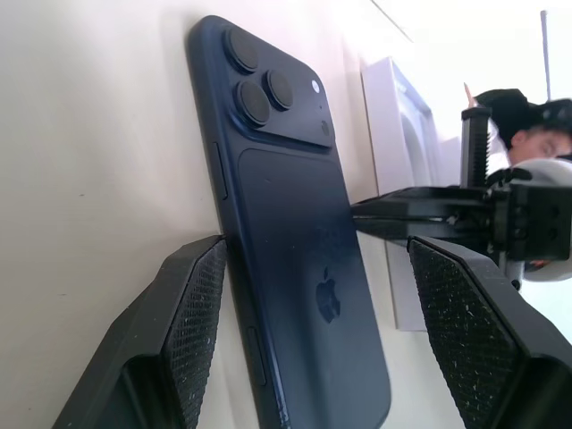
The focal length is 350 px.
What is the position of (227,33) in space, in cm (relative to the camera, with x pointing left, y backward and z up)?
(2.0, -12.0, 6.3)

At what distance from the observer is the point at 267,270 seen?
110mm

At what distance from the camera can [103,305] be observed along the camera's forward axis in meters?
0.082

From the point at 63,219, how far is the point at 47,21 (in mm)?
49

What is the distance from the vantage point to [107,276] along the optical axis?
0.083 metres

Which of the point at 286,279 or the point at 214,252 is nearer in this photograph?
the point at 214,252

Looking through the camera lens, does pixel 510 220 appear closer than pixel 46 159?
No

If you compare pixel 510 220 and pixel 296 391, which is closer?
pixel 296 391

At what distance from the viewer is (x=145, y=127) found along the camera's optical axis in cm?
9.9

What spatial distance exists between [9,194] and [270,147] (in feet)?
0.259

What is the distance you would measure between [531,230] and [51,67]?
184 millimetres

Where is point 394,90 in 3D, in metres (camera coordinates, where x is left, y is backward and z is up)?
(-0.075, -0.245, 0.088)

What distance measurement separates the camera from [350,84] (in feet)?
0.813

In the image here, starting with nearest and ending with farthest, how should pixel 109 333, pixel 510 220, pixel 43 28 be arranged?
pixel 109 333 → pixel 43 28 → pixel 510 220

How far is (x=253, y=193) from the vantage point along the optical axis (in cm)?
11.4

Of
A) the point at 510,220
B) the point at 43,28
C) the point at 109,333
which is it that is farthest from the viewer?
the point at 510,220

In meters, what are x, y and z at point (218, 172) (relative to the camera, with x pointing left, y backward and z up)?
(0.021, -0.111, 0.014)

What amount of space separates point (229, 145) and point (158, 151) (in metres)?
0.021

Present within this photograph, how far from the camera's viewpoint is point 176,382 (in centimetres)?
6.2

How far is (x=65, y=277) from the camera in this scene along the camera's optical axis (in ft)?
0.254

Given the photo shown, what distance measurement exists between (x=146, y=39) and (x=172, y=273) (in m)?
0.075

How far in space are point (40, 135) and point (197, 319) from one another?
0.180ft

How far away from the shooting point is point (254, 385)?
0.107 meters
